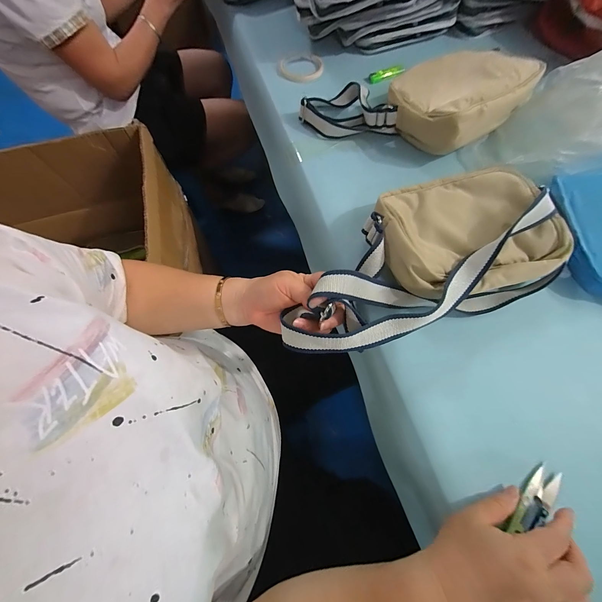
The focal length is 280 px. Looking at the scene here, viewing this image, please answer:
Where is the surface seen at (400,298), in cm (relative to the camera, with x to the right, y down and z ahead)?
(12.8, -0.3, 35.8)

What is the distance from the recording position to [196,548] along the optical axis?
0.21m

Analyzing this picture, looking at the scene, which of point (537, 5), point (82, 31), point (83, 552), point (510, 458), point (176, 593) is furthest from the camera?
point (537, 5)

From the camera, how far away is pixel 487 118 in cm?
42.8

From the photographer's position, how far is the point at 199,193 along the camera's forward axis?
102.6cm

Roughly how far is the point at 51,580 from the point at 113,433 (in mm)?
75

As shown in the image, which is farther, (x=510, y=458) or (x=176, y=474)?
(x=510, y=458)

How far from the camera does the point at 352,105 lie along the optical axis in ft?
1.81

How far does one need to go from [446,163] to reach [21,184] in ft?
2.96

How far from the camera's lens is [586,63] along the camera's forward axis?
442mm

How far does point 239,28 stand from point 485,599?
1.10 meters

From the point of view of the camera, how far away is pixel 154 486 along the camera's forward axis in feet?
0.70

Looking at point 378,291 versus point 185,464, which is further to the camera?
point 378,291

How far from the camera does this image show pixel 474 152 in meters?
0.49

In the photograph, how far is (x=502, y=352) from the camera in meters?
0.37

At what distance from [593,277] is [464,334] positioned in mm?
185

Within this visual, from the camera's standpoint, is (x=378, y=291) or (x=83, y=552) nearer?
(x=83, y=552)

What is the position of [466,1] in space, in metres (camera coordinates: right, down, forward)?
(0.352, -0.635, 0.591)

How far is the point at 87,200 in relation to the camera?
727 millimetres

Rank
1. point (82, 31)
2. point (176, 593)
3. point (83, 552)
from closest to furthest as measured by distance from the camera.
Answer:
point (83, 552) < point (176, 593) < point (82, 31)

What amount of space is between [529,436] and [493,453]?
2.02 inches

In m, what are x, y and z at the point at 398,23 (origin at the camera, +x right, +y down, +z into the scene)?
(0.207, -0.589, 0.591)

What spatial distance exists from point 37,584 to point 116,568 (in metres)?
0.04
